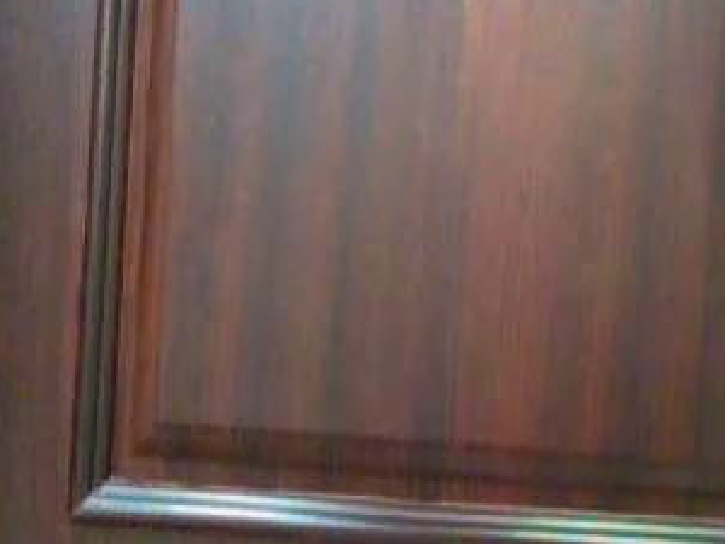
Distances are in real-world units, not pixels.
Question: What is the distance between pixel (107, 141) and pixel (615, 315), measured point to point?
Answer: 31.4 cm

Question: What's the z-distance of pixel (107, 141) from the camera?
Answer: 50.5 cm

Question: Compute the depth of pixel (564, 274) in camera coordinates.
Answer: 46.6 cm

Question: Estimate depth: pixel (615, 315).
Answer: 46.0 cm

